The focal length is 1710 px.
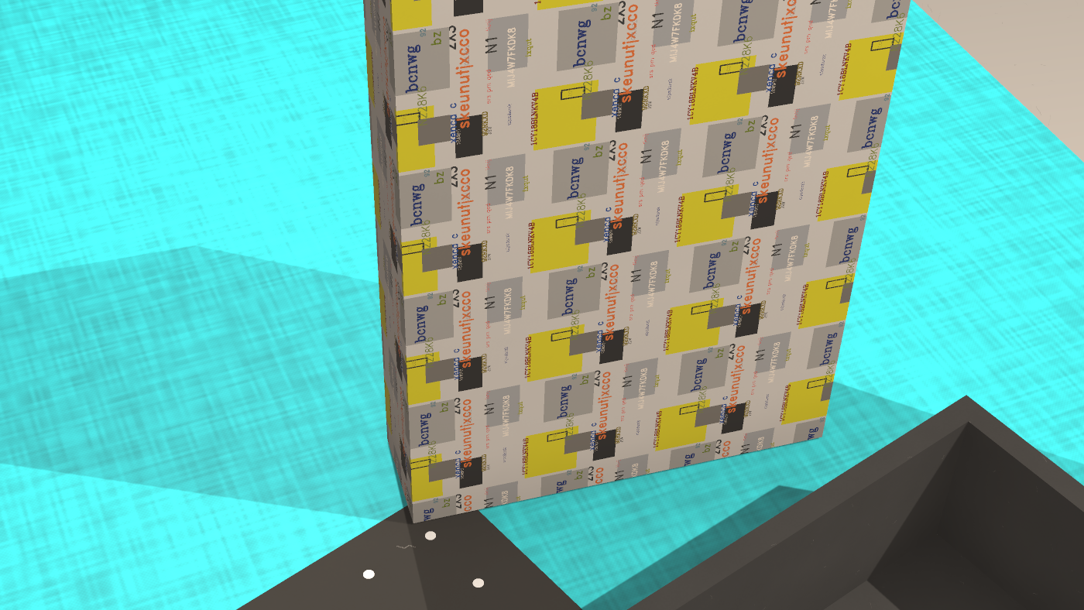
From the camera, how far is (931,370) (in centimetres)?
82.9

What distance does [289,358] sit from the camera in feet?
2.703

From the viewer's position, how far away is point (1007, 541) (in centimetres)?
71.3

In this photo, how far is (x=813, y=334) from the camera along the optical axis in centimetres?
74.2

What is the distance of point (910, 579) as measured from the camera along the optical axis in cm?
73.2

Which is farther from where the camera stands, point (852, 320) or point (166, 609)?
point (852, 320)

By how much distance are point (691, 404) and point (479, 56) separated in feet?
0.733

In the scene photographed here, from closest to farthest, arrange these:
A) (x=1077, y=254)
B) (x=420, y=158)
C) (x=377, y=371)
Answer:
1. (x=420, y=158)
2. (x=377, y=371)
3. (x=1077, y=254)

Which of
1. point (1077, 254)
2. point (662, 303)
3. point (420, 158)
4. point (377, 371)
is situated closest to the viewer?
point (420, 158)

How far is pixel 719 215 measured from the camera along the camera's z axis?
0.677 meters

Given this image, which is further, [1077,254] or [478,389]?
[1077,254]

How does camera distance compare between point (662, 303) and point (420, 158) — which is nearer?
point (420, 158)

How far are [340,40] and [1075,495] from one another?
0.532 metres

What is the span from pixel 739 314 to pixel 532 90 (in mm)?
163

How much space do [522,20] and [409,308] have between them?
0.132m

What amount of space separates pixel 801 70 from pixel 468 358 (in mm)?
175

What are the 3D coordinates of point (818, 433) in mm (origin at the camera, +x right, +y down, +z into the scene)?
(128, 59, 791)

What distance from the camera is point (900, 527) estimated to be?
72.0 centimetres

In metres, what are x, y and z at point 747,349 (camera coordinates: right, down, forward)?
(0.089, 0.019, 0.736)

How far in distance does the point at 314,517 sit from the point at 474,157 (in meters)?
0.212

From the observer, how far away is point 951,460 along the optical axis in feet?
2.342

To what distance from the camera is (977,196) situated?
92.7 centimetres

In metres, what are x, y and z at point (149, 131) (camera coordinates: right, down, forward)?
(-0.219, -0.096, 0.950)
